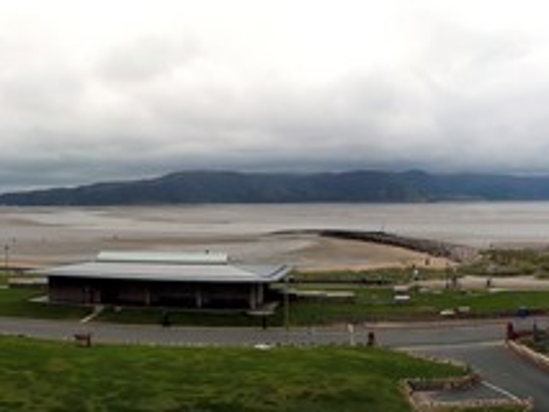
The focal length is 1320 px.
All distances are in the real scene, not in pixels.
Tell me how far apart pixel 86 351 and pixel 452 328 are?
51.6ft

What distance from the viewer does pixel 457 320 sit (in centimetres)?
4854

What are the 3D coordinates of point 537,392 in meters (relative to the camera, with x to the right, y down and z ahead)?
(6.09, 4.33, 30.64)

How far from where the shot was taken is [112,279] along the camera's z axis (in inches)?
2004

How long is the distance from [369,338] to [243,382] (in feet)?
36.9

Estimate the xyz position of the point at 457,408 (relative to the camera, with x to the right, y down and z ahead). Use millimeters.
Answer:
(3817, 4221, 27576)

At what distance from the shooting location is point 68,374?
30854 millimetres

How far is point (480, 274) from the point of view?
76310mm

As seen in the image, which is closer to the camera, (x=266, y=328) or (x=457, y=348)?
(x=457, y=348)

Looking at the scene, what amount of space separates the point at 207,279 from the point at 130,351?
49.1ft

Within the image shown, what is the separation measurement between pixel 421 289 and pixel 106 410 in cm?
3703

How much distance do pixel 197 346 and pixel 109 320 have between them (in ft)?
35.8

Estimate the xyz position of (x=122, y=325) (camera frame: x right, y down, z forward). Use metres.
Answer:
(-5.47, 4.30, 47.27)

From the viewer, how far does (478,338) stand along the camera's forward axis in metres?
42.2

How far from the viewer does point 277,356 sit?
1355 inches

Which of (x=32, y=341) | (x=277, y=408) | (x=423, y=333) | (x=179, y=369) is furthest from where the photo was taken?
(x=423, y=333)

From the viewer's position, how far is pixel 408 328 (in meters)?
46.5

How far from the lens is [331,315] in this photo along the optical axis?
165ft

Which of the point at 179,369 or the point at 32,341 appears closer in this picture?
the point at 179,369

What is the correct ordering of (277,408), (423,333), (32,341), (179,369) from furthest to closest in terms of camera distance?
(423,333)
(32,341)
(179,369)
(277,408)

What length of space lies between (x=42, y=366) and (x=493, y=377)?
36.9 feet

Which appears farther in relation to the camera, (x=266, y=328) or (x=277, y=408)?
(x=266, y=328)

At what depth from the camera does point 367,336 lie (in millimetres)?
44020
